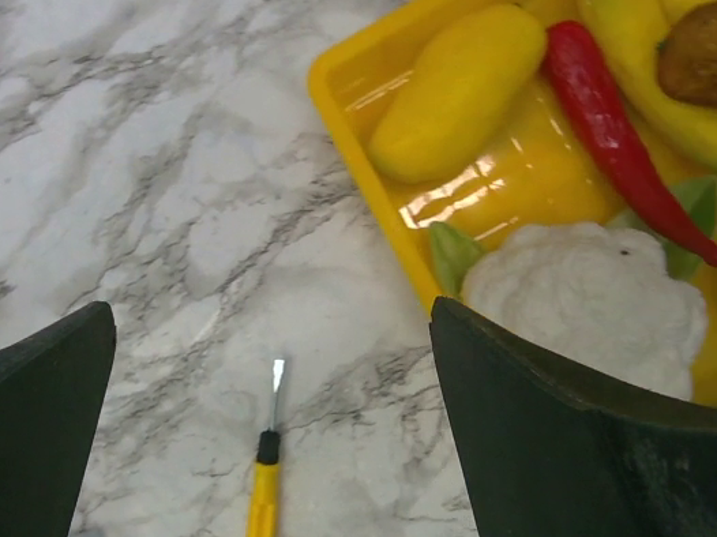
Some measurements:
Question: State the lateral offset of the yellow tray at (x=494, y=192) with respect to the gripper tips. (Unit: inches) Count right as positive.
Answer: +5.2

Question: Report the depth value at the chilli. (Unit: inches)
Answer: 11.8

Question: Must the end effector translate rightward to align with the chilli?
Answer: yes

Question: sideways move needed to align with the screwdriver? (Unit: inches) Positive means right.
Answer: -0.6

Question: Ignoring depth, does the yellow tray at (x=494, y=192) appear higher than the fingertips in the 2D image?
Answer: yes

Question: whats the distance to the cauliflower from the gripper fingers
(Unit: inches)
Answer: 6.9

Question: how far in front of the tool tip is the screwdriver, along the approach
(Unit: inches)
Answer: 0.4

